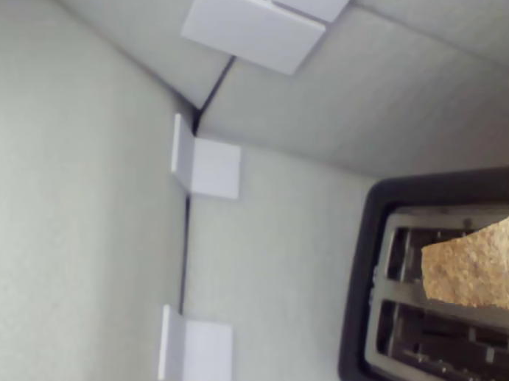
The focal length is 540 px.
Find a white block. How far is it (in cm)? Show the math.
Pixel: (235, 22)
Edges: (192, 5), (310, 50)
Span in pixels = sqrt((310 - 192)^2 + (50 - 5)^2) = 126 px
Physical span ≈ 11.1 cm
Distance = focal length * physical span / span in pixels = 540 * 11.1 / 126 = 47.6 cm
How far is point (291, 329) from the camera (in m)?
0.62
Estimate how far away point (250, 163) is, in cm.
65.7
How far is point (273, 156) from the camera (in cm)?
67.3
